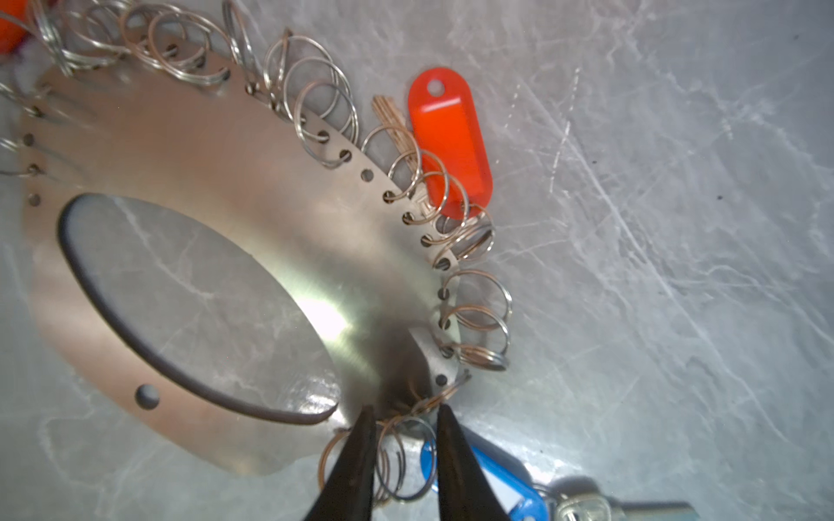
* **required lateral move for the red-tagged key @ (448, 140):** right
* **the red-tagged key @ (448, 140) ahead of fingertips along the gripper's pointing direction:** 0.04m
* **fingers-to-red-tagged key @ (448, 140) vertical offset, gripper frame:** 0.08m up
